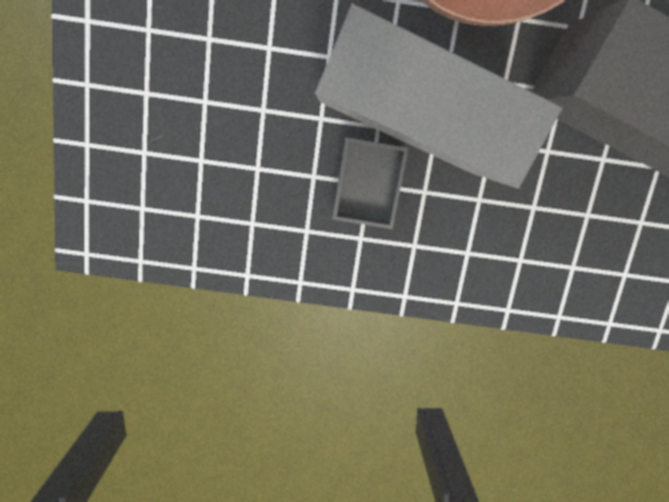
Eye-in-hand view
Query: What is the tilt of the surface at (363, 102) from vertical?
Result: 90 degrees.
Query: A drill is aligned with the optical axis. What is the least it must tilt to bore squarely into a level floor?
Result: 15 degrees.
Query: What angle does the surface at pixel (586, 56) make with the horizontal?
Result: 90 degrees.
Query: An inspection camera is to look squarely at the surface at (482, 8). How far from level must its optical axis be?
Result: 42 degrees.
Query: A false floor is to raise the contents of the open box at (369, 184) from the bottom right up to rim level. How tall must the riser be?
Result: 1.0 inches.
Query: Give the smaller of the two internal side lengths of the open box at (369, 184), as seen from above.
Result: 1.9 inches.
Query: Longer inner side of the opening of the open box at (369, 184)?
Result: 2.6 inches.
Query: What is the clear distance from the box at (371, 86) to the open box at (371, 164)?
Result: 0.2 inches.
